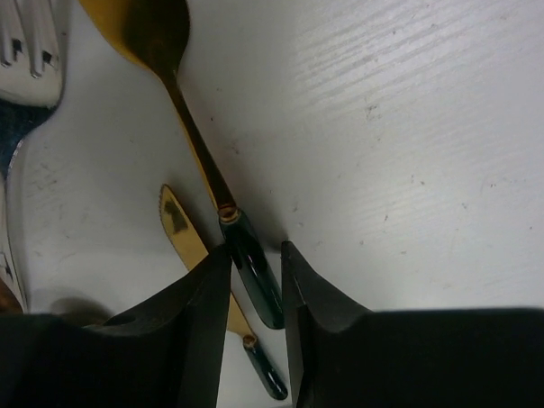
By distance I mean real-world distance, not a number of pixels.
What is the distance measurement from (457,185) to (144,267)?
0.431ft

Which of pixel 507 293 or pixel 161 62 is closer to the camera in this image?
pixel 161 62

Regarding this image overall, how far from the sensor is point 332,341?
43 mm

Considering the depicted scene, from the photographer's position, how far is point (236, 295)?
0.17m

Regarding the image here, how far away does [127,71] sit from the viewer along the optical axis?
0.10 metres

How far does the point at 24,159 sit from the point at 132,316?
2.86 inches

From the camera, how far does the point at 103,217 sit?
132 millimetres

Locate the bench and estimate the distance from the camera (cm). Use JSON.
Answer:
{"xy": [411, 120], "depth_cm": 11.3}

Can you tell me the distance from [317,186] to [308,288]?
0.05 metres

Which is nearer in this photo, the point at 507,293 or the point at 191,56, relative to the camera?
the point at 191,56

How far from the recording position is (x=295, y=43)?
9.4cm

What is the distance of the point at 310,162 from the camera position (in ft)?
0.40

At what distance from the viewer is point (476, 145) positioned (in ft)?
0.40

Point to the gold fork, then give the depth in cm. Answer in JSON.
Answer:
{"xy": [200, 156], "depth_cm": 11.5}

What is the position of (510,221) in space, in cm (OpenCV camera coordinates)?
(10.1, 0.7, 15.1)

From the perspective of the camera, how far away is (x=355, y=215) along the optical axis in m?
0.14

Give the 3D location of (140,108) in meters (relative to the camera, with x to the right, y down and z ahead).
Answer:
(-0.038, -0.028, 0.103)

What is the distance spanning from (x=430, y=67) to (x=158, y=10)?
7.5cm

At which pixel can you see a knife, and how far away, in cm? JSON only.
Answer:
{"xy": [190, 238], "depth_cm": 13.9}
